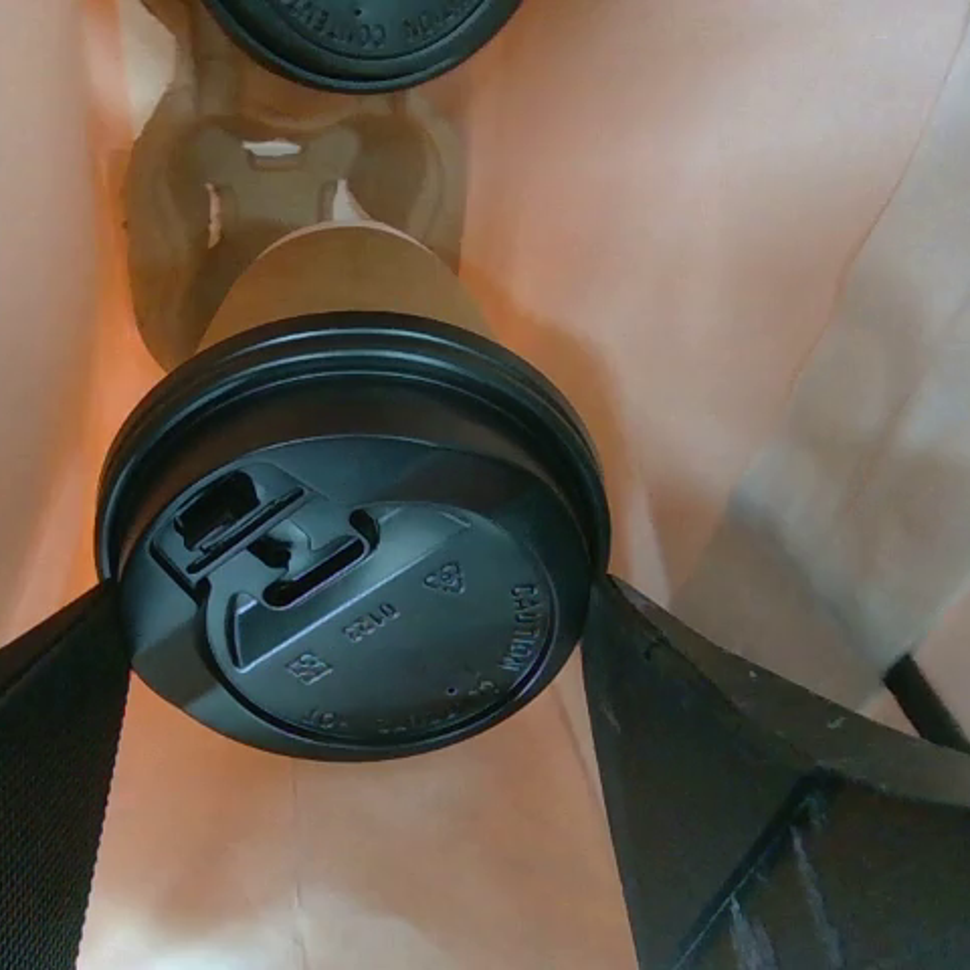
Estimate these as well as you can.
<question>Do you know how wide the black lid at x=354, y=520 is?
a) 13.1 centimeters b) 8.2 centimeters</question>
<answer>b</answer>
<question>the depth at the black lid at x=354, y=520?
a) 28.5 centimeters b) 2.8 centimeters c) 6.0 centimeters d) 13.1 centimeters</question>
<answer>d</answer>
